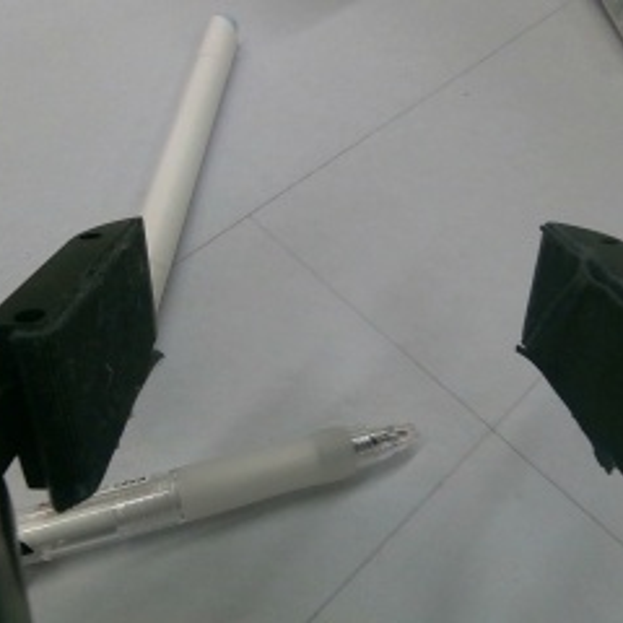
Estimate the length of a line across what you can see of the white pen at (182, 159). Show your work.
Real size: about 1.3 cm
Edges: (161, 153), (200, 165)
Apparent size = sqrt((200 - 161)^2 + (165 - 153)^2) = 41 px
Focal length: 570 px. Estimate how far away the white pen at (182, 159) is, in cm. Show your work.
Depth = focal length * real size / apparent size = 570 * 1.3 / 41 = 18.1 cm
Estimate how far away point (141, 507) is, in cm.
11.9
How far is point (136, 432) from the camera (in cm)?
13.6
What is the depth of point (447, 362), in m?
0.145
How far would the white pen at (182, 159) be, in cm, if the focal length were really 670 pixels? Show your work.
Depth = focal length * real size / apparent size = 670 * 1.3 / 41 = 21.2 cm
